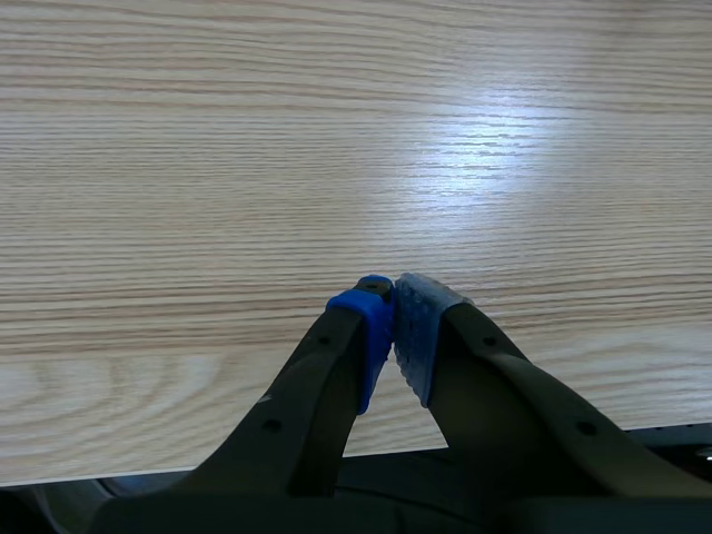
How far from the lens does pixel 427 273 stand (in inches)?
6.04

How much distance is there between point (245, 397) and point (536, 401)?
3.70 inches

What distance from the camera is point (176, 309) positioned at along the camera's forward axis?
0.140 meters

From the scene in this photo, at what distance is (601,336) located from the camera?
0.156m

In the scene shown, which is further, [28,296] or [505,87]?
[505,87]

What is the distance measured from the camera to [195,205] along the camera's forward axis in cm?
14.8

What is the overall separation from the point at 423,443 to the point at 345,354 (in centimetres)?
6.9

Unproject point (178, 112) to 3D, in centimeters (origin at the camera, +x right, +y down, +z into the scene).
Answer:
(-6.5, -5.8, 15.5)

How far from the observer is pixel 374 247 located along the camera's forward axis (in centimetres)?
15.3

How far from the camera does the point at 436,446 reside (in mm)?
141

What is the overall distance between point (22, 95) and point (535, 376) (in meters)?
0.182

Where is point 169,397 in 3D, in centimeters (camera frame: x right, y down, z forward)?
(-5.9, 3.8, 13.4)

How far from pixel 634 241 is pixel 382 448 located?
0.122 m

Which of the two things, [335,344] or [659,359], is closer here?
[335,344]

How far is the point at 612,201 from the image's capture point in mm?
169

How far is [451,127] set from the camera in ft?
0.548

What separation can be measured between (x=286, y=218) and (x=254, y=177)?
1.9 centimetres

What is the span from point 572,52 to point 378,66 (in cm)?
8.4

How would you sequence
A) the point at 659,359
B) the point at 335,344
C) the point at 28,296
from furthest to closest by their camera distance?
the point at 659,359 → the point at 28,296 → the point at 335,344

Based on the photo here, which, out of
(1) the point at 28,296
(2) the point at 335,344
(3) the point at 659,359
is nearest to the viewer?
(2) the point at 335,344

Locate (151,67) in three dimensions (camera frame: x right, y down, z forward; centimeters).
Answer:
(-7.5, -7.6, 15.7)

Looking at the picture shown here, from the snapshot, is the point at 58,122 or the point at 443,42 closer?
the point at 58,122

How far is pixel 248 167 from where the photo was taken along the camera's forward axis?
0.154m
